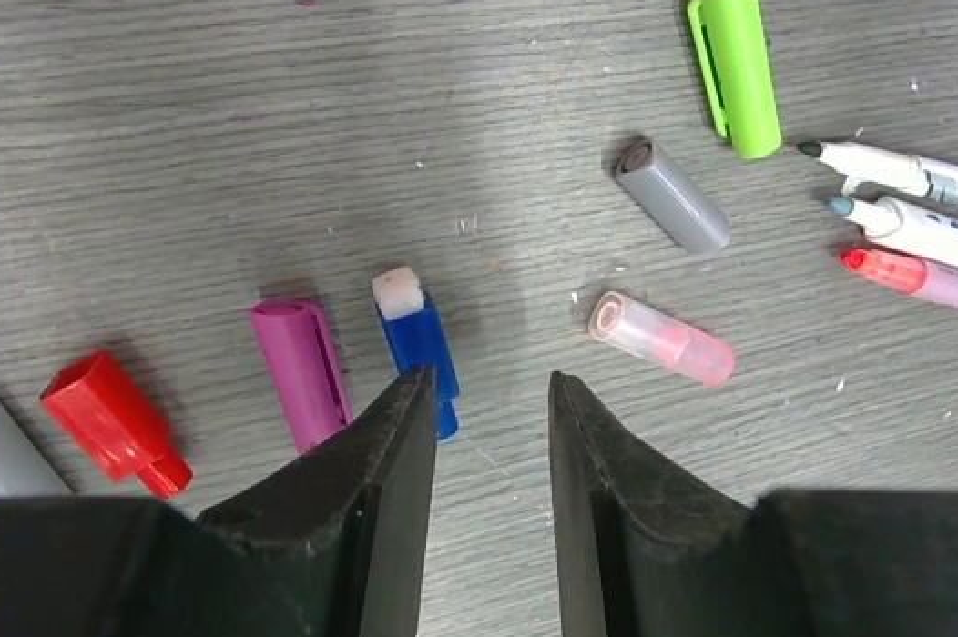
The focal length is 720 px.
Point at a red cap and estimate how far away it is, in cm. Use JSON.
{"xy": [91, 399], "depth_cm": 13.8}
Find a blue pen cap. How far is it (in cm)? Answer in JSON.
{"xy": [416, 337], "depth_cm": 15.6}
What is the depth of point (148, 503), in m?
0.035
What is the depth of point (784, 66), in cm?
17.0
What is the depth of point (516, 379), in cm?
18.0
